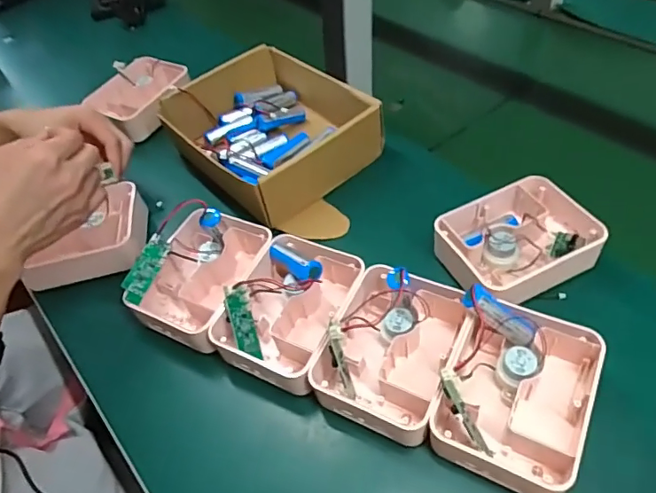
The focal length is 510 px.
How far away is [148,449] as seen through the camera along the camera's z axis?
0.446 meters

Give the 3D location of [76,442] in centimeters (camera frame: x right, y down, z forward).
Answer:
(-32.1, 25.0, 64.8)

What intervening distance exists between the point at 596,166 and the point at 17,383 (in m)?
0.772

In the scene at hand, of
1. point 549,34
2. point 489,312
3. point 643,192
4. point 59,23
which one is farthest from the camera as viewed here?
point 59,23

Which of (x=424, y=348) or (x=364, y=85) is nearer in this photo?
(x=424, y=348)

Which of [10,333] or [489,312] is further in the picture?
[10,333]

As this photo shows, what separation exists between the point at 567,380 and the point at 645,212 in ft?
0.953

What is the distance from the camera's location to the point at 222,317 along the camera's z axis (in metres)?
0.440

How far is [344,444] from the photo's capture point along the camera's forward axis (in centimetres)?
40.4

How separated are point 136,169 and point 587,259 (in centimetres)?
50.4

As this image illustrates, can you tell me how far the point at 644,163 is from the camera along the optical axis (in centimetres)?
58.4

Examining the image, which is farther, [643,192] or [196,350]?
[643,192]

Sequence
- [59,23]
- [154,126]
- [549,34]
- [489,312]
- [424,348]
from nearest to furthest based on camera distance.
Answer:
1. [489,312]
2. [424,348]
3. [154,126]
4. [549,34]
5. [59,23]

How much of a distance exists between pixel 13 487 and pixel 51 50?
0.790m

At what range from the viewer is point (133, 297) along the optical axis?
45.9 cm

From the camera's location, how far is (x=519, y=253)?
46.9 cm

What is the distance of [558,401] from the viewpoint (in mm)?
390

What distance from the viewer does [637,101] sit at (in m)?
0.803

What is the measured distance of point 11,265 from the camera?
39.9 centimetres

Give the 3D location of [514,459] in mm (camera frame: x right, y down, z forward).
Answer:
(136, 156, 370)

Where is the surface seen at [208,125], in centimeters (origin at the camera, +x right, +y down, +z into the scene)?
(-15.2, -15.4, 64.7)

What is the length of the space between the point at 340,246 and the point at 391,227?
6.1cm

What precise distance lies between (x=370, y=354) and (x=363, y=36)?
348 mm
